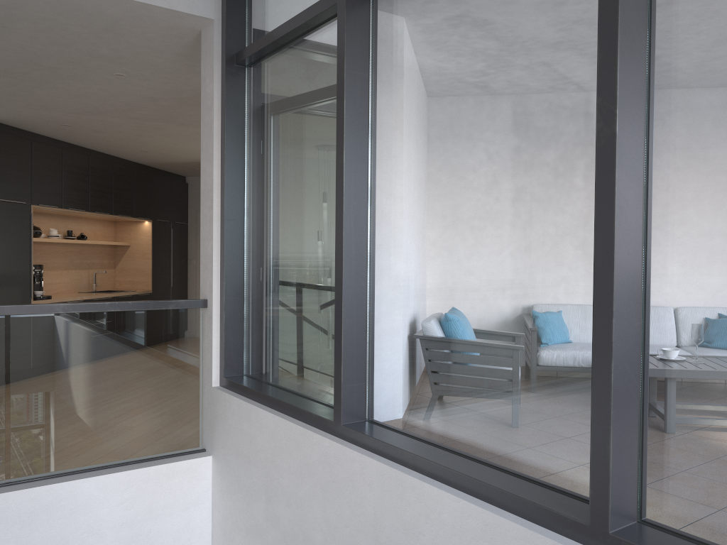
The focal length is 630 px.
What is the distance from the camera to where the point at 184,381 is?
3.64 meters

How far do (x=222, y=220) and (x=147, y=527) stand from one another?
1.74m

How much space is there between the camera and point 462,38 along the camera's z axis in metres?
2.19

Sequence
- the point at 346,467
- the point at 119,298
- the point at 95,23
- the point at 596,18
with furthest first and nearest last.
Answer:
the point at 119,298 → the point at 95,23 → the point at 346,467 → the point at 596,18

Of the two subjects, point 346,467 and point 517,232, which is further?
point 346,467

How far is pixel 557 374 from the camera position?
6.13 feet

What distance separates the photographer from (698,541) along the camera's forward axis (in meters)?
1.53

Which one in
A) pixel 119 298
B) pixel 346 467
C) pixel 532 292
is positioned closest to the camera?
pixel 532 292

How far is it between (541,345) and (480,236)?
0.42m

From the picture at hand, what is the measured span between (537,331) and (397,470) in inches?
28.7

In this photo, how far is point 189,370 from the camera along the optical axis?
3654mm

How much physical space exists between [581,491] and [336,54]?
2.06m

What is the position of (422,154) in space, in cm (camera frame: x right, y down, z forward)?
(22, -44, 237)

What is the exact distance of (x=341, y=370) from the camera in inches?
102

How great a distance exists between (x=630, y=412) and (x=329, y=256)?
1.59 metres

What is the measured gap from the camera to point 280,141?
3291 mm

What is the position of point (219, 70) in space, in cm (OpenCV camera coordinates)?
(-83, -116, 361)

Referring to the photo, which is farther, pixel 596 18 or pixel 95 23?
pixel 95 23

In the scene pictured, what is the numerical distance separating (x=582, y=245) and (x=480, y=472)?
797mm

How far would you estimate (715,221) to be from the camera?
4.90 feet

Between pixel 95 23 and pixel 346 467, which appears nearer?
pixel 346 467

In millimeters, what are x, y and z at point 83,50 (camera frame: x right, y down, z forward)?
(-1847, -1463, 4151)

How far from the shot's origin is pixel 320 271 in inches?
117
